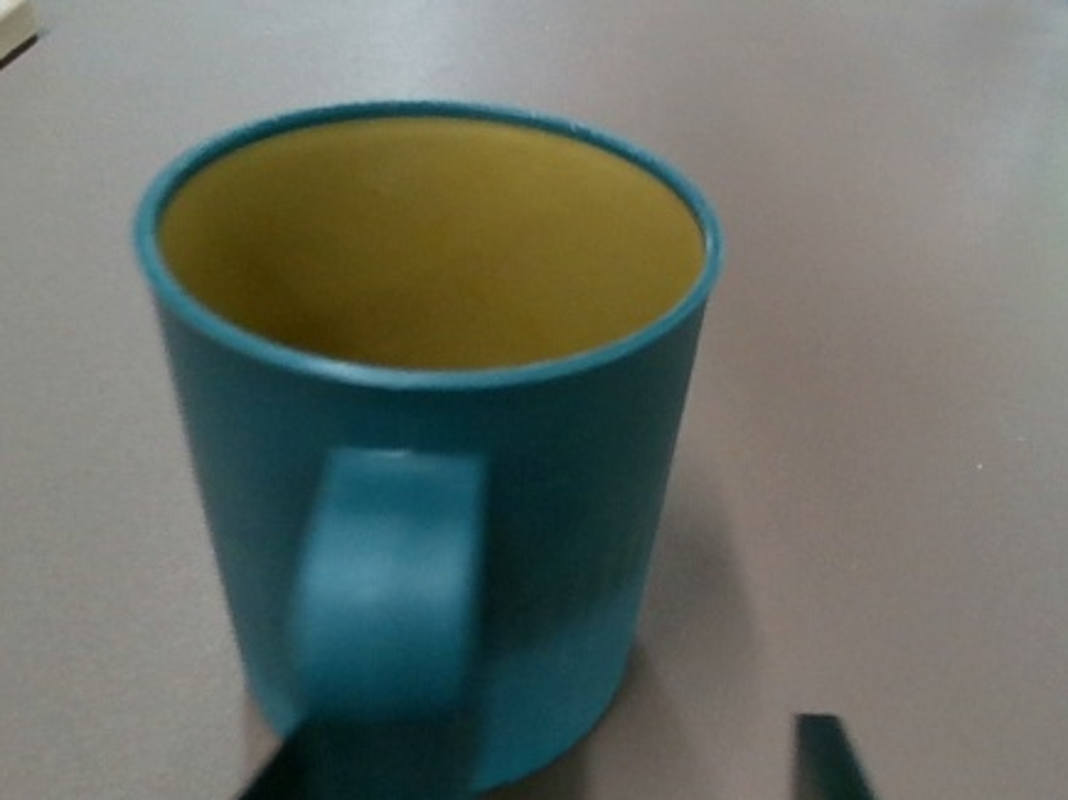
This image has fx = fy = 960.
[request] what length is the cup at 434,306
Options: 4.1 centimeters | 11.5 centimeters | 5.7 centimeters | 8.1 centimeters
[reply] 11.5 centimeters
